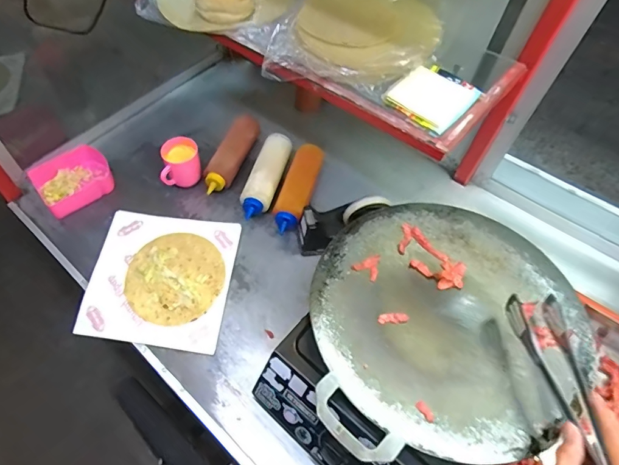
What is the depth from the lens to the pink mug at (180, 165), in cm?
84.8
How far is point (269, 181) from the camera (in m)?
0.814
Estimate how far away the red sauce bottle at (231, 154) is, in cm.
86.5
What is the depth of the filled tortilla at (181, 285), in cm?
74.2
